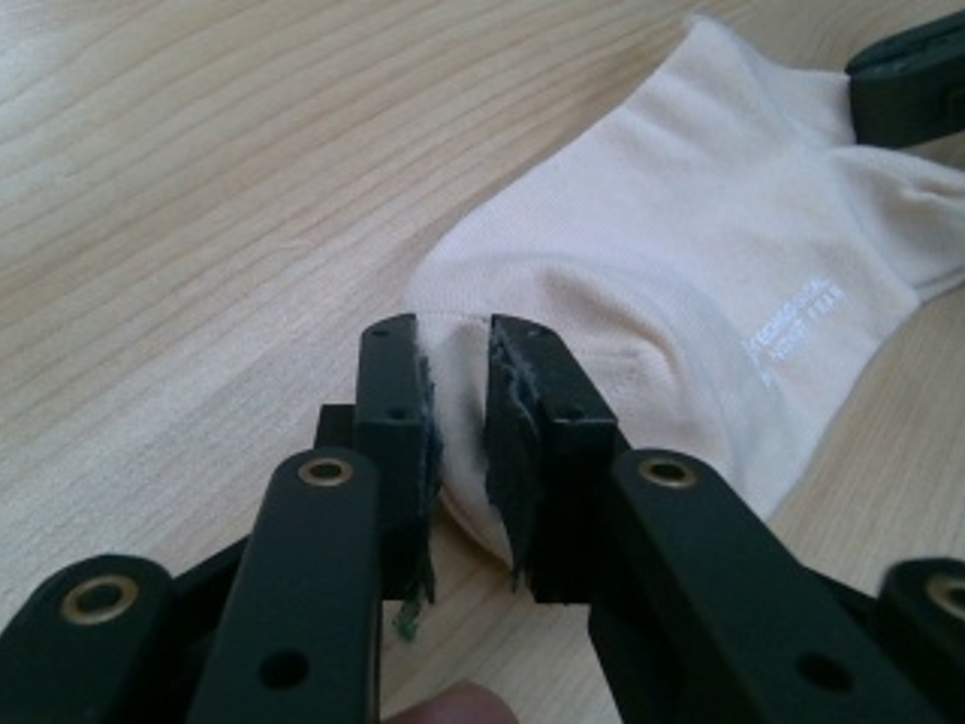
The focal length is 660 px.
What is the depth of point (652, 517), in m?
0.06
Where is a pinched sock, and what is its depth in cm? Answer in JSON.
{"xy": [725, 245], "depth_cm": 14.8}
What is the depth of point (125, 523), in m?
0.10
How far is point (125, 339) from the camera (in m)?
0.11
